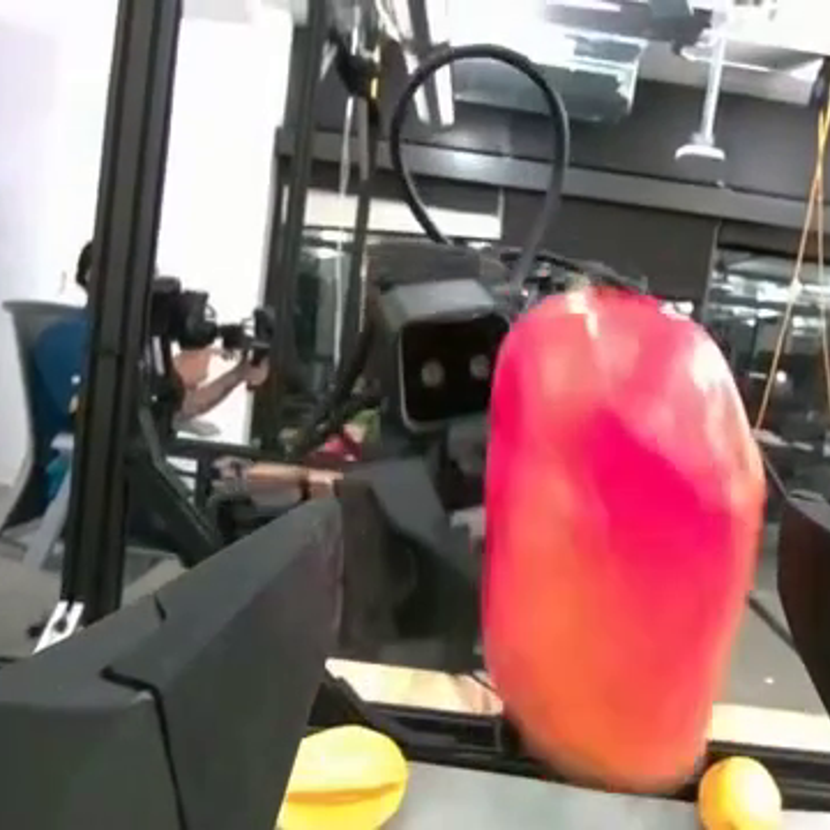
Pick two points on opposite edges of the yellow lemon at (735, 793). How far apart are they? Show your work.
Physical size ≈ 5.9 cm
Opposite edges: (699, 793), (780, 793)
Apparent size = 780 - 699 = 81 px
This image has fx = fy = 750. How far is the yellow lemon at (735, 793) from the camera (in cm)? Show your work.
Depth = focal length × physical size / apparent size = 750 × 5.9 / 81 = 54.6 cm
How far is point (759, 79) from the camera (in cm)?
403.0
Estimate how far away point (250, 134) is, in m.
3.519
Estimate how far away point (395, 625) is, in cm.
22.5
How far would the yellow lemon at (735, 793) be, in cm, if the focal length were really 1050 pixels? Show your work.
Depth = focal length × physical size / apparent size = 1050 × 5.9 / 81 = 76.5 cm
